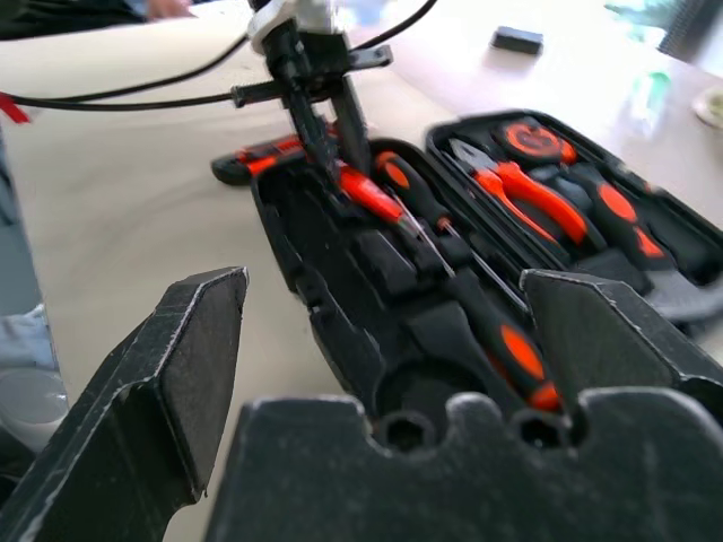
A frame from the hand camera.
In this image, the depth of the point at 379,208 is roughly 12 inches.
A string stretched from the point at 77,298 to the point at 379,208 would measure 8 inches.
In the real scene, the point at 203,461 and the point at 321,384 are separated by 7 inches, point to point.
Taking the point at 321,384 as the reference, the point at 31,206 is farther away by 3 inches.
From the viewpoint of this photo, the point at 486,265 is 11 inches away.
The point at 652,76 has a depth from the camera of 20 inches.
